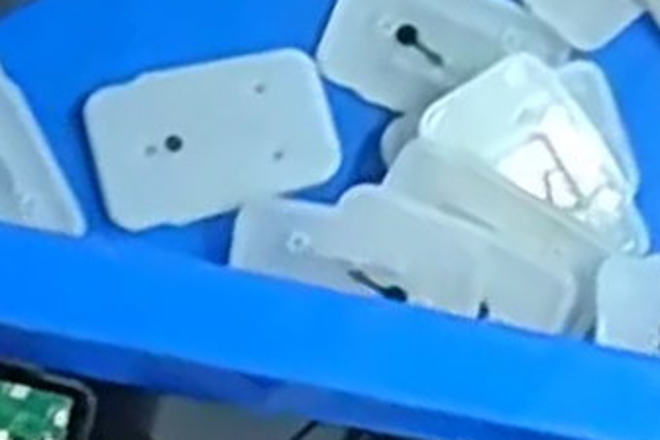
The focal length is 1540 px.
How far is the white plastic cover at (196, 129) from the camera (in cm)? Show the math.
Edges: (93, 167), (330, 108)
Real size ≈ 7.2 cm
Size in the image = sqrt((330 - 93)^2 + (167 - 108)^2) = 244 px
Depth = focal length * real size / size in the image = 1540 * 7.2 / 244 = 45.4 cm
